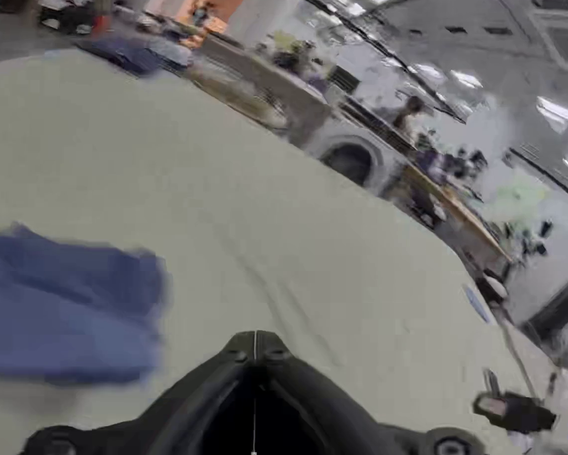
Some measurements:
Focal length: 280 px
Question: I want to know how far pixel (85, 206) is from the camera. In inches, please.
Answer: 12.8 inches.

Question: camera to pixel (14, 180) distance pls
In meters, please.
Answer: 0.262 meters.

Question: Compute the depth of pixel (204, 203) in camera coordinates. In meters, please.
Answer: 0.501 meters.

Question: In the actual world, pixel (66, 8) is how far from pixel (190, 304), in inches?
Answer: 143.3 inches.

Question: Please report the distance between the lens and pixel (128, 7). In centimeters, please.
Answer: 380.2 centimeters.

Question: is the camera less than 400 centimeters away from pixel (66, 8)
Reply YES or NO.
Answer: YES.

